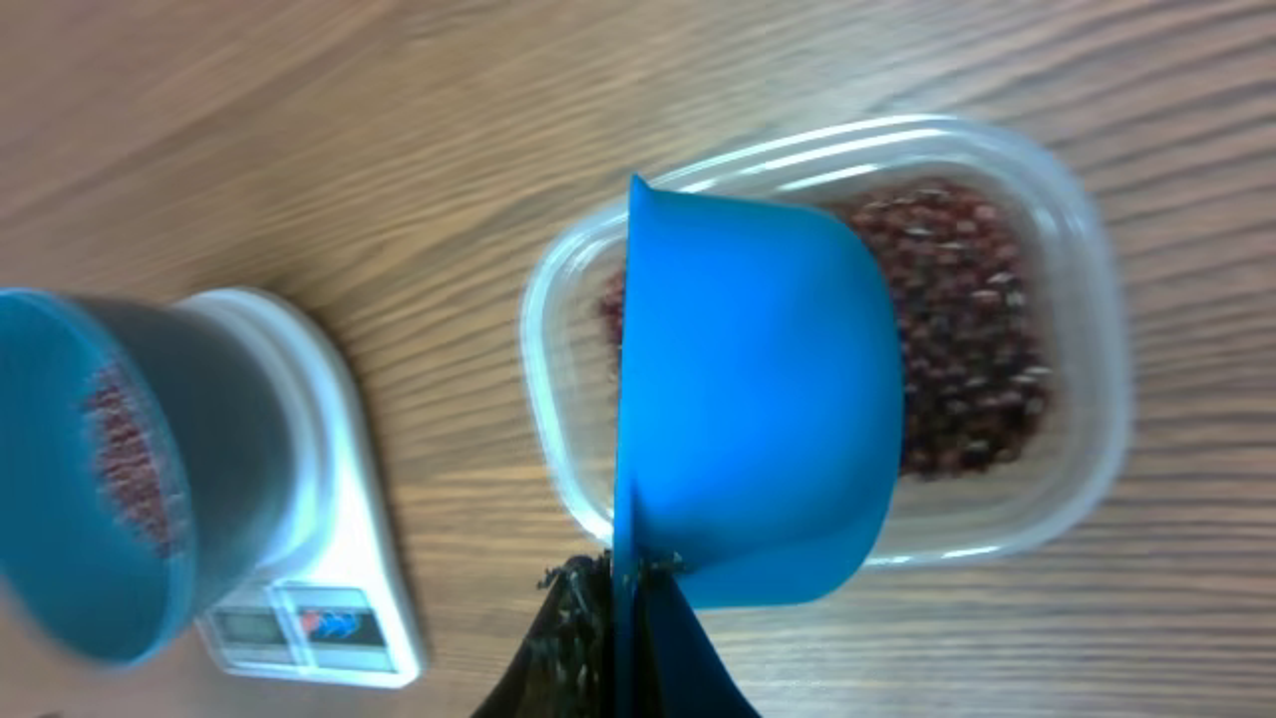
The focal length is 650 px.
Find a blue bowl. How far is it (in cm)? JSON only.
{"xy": [134, 525], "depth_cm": 34.4}
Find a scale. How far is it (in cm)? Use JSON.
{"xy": [316, 621], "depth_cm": 35.1}
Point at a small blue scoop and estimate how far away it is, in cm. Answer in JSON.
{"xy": [760, 358], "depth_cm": 10.1}
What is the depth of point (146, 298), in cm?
39.1
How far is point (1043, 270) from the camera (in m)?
0.168
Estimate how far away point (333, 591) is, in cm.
33.8
